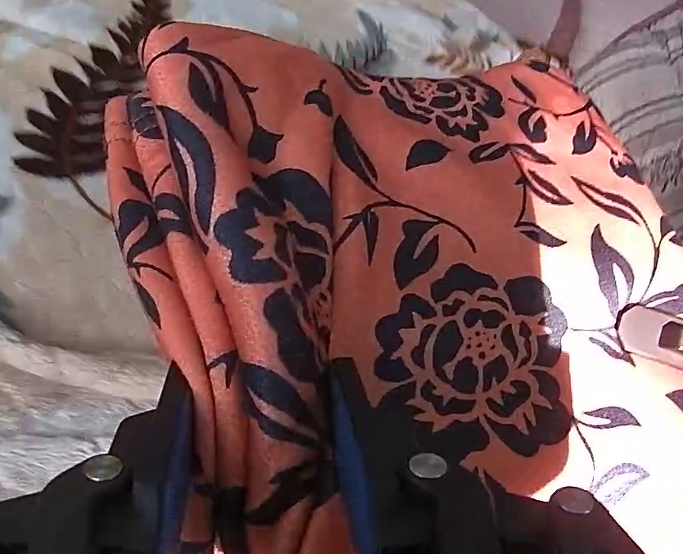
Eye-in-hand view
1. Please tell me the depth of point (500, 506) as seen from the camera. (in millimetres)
~77 mm
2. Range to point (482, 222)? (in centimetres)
~16.0 cm
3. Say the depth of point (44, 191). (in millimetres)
~195 mm
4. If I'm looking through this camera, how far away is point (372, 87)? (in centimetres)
~17.8 cm
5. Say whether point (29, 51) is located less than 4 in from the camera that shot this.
nope
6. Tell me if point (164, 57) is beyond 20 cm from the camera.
nope
